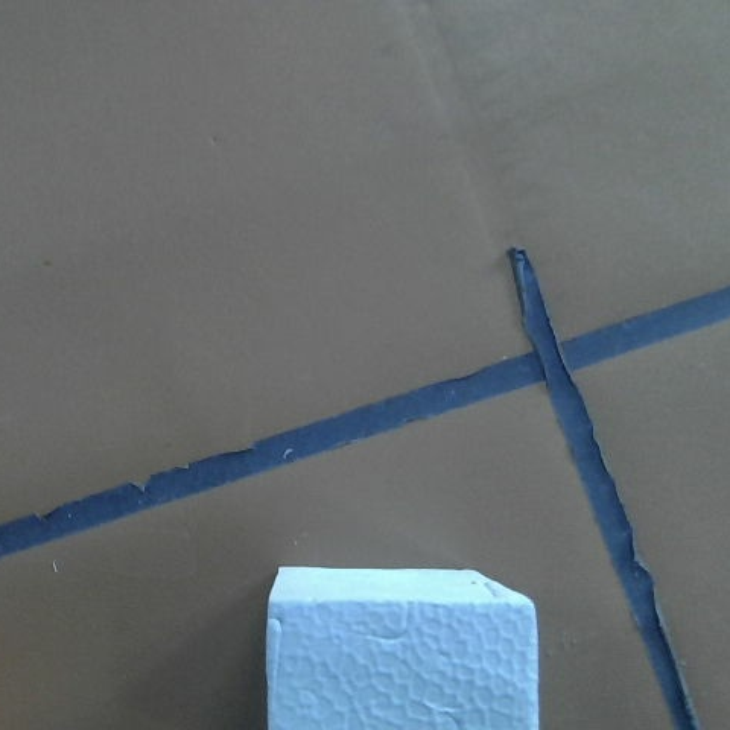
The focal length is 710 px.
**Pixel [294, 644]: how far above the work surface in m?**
About 0.06 m

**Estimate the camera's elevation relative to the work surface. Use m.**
About 0.22 m

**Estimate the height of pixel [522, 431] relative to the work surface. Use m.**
About 0.00 m

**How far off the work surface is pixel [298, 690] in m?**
About 0.06 m

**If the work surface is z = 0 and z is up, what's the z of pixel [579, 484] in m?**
About 0.00 m

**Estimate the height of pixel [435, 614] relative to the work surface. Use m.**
About 0.05 m

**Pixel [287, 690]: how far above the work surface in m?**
About 0.06 m

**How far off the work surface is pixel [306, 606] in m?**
About 0.06 m

